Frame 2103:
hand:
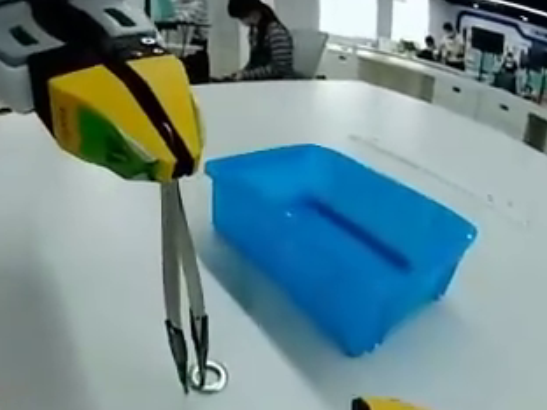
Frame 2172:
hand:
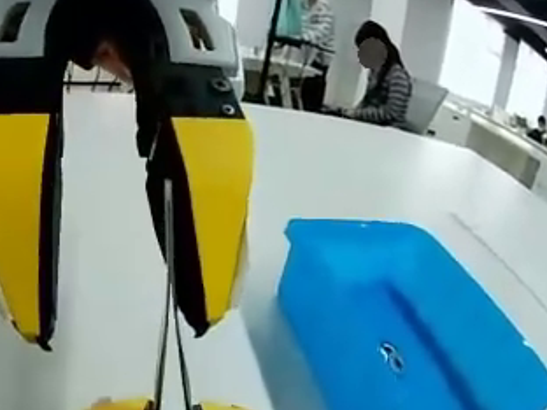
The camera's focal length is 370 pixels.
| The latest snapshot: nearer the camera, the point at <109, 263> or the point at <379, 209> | the point at <109, 263> |
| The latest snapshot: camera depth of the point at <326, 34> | 198.6 centimeters |
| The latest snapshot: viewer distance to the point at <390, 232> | 26.0 centimeters |
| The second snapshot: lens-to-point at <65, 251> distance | 22.3 centimeters |
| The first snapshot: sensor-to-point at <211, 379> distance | 16.2 centimeters |
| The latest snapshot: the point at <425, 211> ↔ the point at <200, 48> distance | 42.4 centimeters |
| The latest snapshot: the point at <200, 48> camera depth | 10.6 centimeters |
